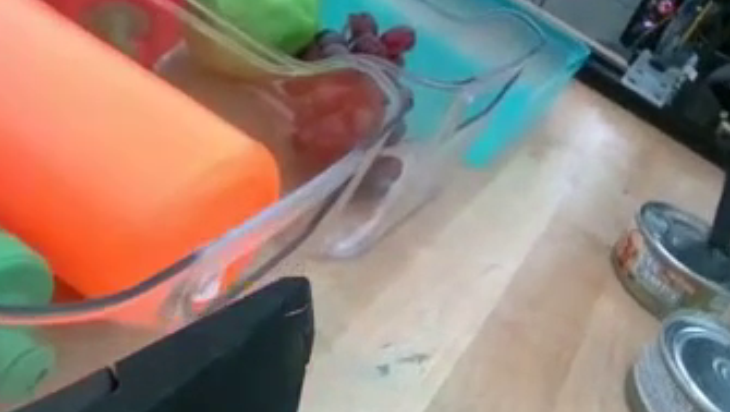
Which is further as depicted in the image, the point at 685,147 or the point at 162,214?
the point at 685,147

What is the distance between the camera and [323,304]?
32.6 cm

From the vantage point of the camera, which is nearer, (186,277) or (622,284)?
(186,277)

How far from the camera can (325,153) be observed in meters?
0.291

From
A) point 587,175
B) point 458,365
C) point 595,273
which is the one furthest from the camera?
point 587,175

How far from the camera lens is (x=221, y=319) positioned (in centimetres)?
9.4

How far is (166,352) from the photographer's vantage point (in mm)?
85

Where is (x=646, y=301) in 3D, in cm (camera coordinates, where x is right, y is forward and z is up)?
(17.3, 41.6, -6.0)

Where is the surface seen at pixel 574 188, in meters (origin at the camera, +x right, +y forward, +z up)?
(0.156, 0.509, 0.013)

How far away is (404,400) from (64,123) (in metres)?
0.163

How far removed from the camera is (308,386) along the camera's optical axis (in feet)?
0.942

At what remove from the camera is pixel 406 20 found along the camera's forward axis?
1.436ft

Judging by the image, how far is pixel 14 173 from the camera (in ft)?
0.780

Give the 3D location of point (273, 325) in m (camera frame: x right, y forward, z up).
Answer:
(-0.011, 0.095, -0.015)

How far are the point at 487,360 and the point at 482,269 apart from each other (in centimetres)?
6.8

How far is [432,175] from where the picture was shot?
1.268ft

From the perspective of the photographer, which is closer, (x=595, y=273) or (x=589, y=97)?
(x=595, y=273)

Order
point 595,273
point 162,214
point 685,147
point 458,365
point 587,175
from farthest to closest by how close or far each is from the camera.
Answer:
point 685,147 → point 587,175 → point 595,273 → point 458,365 → point 162,214

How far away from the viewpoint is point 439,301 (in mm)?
354

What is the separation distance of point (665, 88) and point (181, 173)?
644 mm

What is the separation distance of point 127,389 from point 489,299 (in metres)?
0.308

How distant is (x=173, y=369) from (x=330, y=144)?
213 millimetres

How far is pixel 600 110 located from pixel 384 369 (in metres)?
0.451
